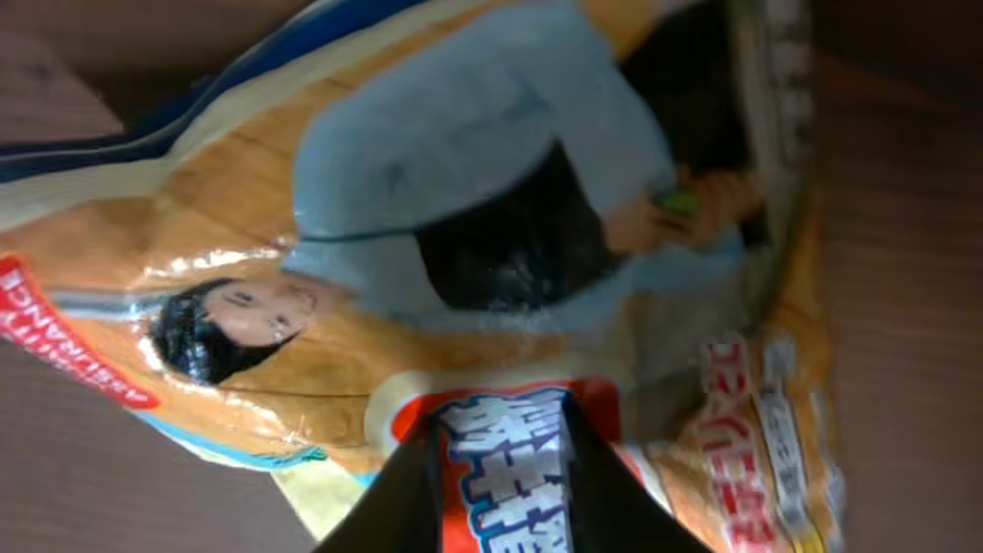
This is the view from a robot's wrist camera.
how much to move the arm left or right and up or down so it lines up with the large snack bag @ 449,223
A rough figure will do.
6 millimetres to the left, 44 millimetres up.
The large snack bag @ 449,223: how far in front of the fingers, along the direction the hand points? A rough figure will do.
Approximately 8 millimetres.
